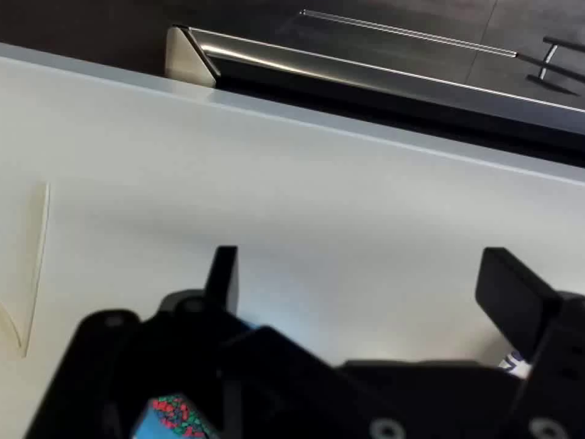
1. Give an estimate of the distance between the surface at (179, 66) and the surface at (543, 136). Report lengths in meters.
Roughly 0.302m.
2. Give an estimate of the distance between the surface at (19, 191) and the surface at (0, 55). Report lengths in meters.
Roughly 0.112m.
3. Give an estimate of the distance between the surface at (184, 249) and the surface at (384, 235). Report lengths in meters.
Roughly 0.172m.
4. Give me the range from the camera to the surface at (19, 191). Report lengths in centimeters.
It's 37.5cm away.
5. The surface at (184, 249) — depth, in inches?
15.4in, roughly.
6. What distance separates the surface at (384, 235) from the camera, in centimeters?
It's about 36.9cm away.
